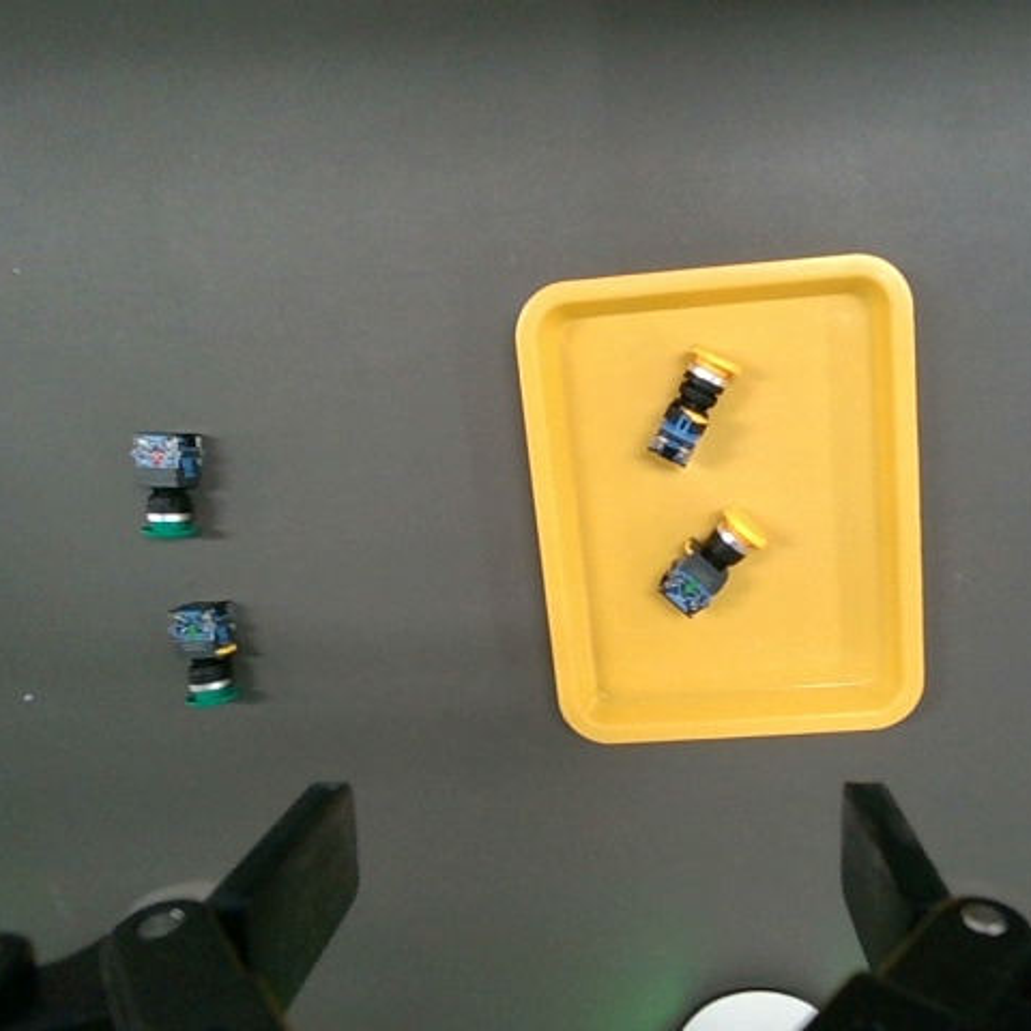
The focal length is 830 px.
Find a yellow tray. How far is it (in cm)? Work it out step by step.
Position in the image: (806, 645)
Edge pixels: (711, 269), (741, 736)
Size in pixels = sqrt((741 - 711)^2 + (736 - 269)^2) = 468 px
Actual size: about 33.1 cm
Distance from the camera = focal length * actual size / size in pixels = 830 * 33.1 / 468 = 58.7 cm
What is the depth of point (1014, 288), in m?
0.560
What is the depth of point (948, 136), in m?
0.545
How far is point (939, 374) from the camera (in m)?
0.575
